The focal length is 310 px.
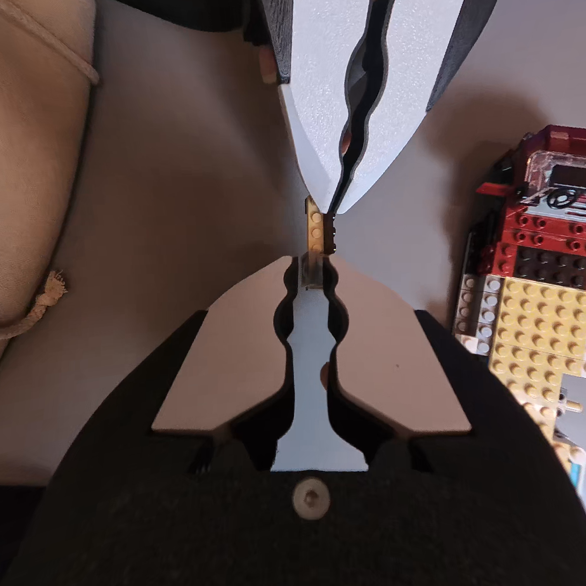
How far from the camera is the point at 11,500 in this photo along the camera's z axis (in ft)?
0.691

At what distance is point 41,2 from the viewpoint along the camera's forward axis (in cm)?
17.6

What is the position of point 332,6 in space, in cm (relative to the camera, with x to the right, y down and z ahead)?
(1.4, -9.6, 10.0)

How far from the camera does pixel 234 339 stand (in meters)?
0.087

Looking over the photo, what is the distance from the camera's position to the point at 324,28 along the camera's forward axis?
103mm

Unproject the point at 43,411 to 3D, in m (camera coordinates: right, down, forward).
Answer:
(-0.162, 0.077, 0.221)

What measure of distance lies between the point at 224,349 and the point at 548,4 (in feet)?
0.854

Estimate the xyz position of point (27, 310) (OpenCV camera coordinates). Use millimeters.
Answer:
(-172, 11, 218)

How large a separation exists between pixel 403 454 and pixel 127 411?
0.188 feet

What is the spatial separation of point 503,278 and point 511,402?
108 mm

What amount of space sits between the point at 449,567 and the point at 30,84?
0.267 meters

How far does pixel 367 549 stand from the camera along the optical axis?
45 millimetres

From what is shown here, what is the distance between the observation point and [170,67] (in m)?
0.211

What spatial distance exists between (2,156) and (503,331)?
11.21 inches

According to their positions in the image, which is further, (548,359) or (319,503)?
(548,359)

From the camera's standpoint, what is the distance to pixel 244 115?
0.200 meters

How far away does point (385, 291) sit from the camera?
0.103 meters

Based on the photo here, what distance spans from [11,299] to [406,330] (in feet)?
0.758

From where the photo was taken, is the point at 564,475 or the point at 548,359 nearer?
the point at 564,475

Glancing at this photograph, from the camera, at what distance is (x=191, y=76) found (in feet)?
0.683
